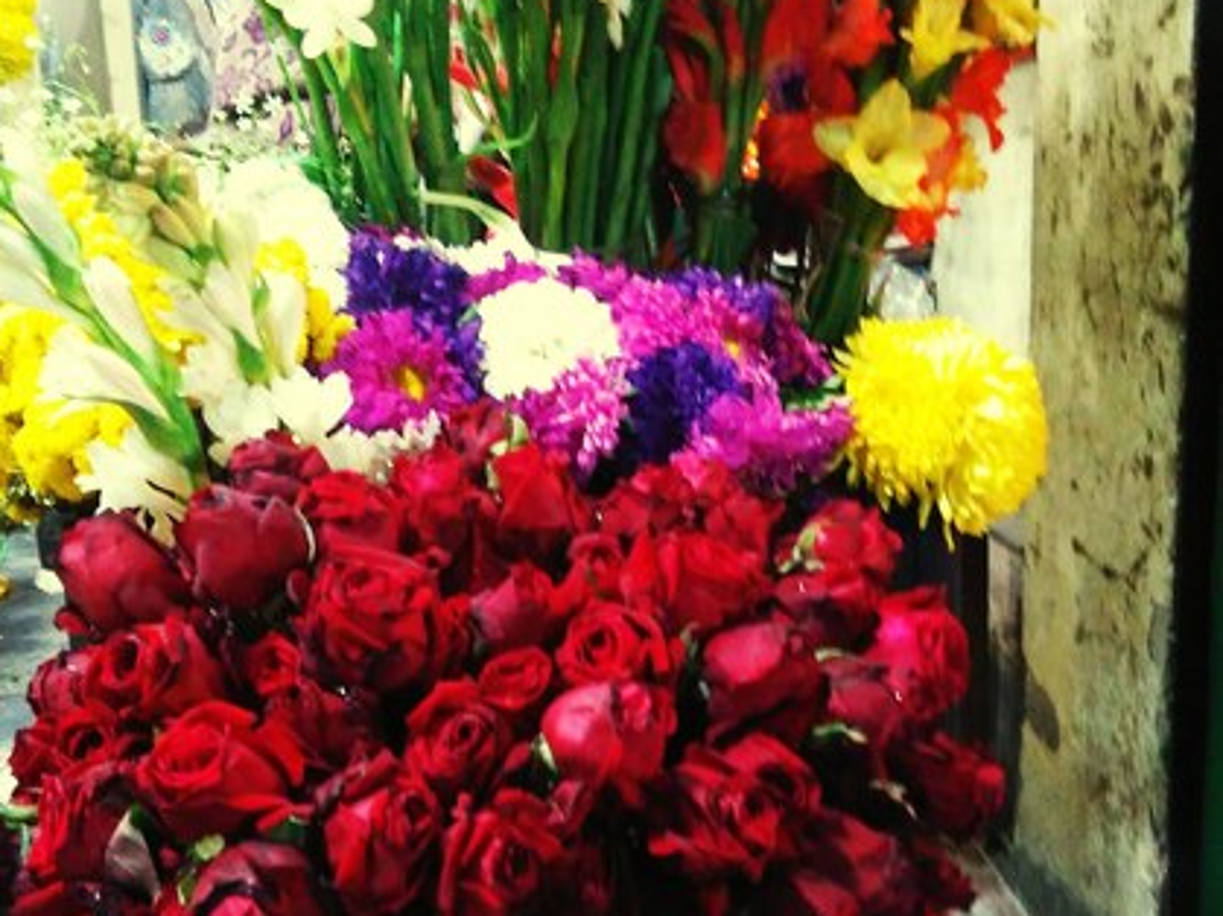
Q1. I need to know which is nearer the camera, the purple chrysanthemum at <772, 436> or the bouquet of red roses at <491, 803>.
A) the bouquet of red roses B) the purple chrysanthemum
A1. A

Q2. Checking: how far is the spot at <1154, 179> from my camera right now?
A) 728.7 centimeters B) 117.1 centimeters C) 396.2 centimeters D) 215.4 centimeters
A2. B

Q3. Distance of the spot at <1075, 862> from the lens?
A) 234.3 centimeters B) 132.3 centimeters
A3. B

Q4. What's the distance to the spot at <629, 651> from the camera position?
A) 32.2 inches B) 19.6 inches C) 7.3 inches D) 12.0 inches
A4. A

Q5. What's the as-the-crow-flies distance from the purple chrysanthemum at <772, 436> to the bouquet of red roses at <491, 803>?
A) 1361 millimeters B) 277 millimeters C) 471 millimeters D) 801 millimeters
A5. B

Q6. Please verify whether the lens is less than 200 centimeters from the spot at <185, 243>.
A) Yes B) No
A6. A

